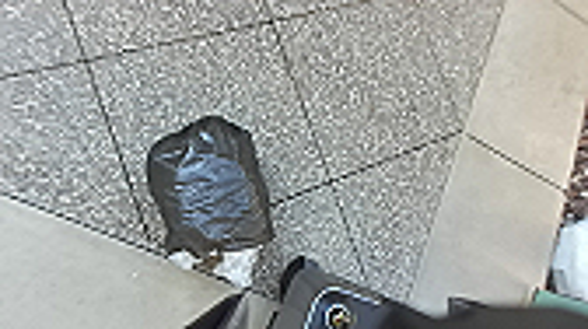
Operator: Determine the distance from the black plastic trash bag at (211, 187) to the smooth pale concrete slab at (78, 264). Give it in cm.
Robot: 44.7
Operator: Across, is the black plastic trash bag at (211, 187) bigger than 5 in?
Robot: Yes.
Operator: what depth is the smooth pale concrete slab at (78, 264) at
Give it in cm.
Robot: 82.1
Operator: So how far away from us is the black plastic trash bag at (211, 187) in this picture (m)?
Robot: 0.700
